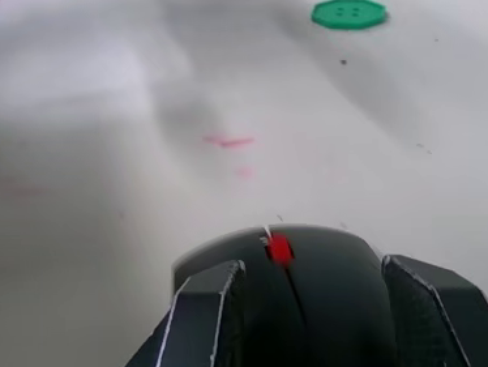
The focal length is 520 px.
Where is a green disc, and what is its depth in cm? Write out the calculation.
Position in the image: (345, 13)
Opposite edges: (312, 14), (385, 14)
Size in the image = 385 - 312 = 73 px
Real size ≈ 4.3 cm
Distance from the camera = focal length · real size / size in the image = 520 · 4.3 / 73 = 30.6 cm
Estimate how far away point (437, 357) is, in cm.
6.9
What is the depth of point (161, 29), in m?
0.310
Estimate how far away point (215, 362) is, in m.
0.064
